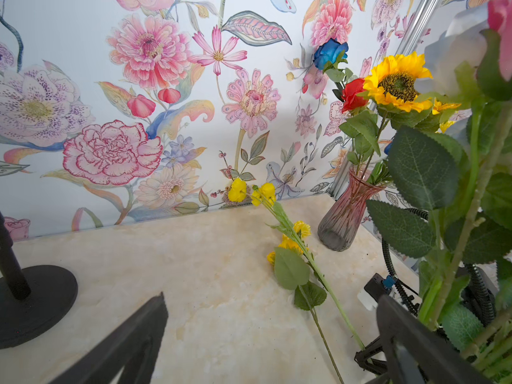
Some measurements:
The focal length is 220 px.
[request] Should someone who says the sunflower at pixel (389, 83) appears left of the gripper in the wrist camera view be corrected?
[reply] yes
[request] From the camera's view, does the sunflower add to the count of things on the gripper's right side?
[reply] yes
